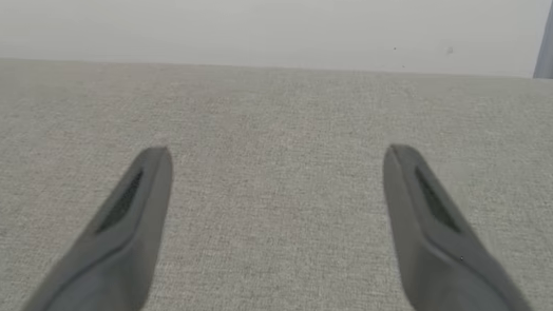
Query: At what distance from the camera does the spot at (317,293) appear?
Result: 26.4 cm
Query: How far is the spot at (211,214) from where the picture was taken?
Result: 30.3 cm
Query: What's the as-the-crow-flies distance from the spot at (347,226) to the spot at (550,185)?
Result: 13.4 cm
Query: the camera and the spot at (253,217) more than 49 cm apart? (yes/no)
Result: No
